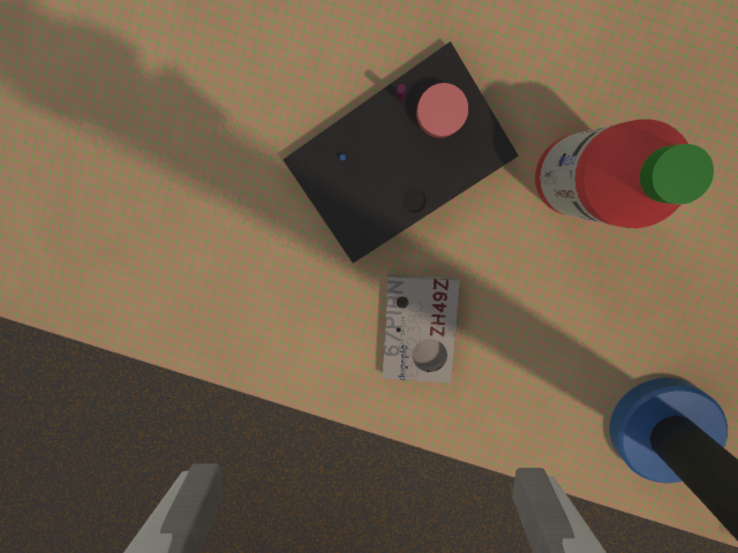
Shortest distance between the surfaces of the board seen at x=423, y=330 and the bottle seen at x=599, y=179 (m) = 0.092
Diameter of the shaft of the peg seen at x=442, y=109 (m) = 0.037
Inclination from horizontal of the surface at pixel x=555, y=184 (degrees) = 90
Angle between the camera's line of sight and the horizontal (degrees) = 78
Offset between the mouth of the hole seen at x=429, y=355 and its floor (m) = 0.013
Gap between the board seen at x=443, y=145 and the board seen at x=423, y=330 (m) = 0.025
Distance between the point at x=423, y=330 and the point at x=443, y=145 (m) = 0.150
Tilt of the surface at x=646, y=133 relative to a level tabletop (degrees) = 57
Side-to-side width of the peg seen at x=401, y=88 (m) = 0.006
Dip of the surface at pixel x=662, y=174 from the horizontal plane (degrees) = 0
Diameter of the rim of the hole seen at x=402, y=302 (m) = 0.010
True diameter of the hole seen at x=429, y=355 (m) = 0.030
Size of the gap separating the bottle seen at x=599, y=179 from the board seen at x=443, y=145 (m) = 0.019
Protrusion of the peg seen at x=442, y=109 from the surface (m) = 0.019
